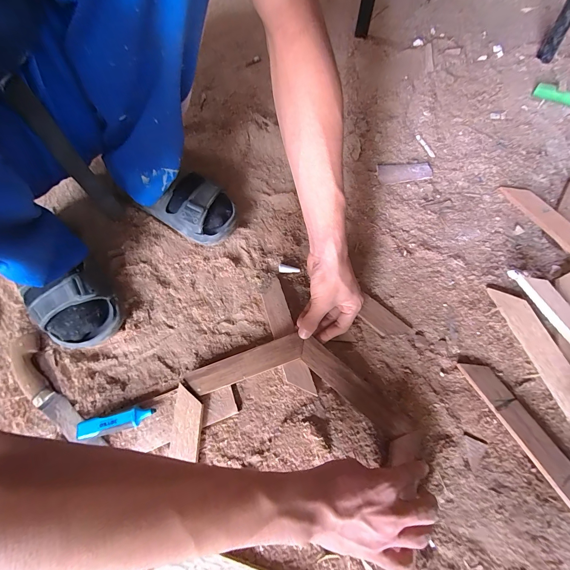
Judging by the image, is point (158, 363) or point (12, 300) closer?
point (158, 363)

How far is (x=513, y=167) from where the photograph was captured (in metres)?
0.570

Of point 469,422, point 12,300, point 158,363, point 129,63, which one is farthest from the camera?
point 12,300

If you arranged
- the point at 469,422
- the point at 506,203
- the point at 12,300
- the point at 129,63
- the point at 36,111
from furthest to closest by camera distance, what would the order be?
1. the point at 506,203
2. the point at 12,300
3. the point at 469,422
4. the point at 36,111
5. the point at 129,63

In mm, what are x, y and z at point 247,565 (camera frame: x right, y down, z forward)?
(-42, 316, 316)

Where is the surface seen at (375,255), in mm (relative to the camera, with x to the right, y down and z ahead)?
(162, -54, 502)

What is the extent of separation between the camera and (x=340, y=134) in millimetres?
329

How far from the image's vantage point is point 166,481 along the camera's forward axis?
0.676 feet

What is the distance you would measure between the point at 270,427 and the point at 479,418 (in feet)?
0.918

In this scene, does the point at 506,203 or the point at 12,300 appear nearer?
the point at 12,300

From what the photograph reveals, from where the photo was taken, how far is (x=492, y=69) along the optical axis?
688 millimetres

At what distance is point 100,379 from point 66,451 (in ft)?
0.852

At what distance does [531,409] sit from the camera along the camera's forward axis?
14.99 inches

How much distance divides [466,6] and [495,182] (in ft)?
2.423

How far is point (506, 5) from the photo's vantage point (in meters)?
0.853

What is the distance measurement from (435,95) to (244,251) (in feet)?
1.947

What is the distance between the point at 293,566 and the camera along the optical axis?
1.039ft

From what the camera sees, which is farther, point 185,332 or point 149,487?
point 185,332

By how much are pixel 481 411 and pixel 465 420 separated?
2.6 cm

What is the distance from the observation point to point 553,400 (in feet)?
1.255

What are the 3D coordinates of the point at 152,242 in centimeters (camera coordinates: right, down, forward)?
(-24.0, -7.8, 50.8)

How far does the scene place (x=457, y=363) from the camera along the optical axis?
1.337 feet

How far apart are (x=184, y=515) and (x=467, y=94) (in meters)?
0.903
